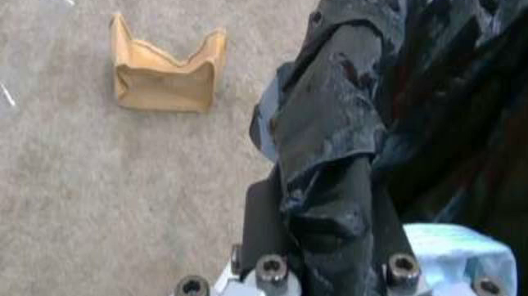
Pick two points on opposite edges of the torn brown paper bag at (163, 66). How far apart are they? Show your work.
Real size ≈ 13.4 cm
Endpoints: (113, 58), (219, 75)
Size in pixels = √((219 − 113)² + (75 − 58)²) = 107 px
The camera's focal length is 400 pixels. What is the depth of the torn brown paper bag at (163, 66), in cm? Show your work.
Distance from the camera = focal length × real size ÷ size in pixels = 400 × 13.4 ÷ 107 = 50.1 cm
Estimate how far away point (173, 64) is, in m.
0.559
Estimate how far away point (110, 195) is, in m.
0.495
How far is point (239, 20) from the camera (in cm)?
73.0
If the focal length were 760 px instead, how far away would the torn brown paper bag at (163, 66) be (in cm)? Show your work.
Distance from the camera = focal length × real size ÷ size in pixels = 760 × 13.4 ÷ 107 = 95.2 cm
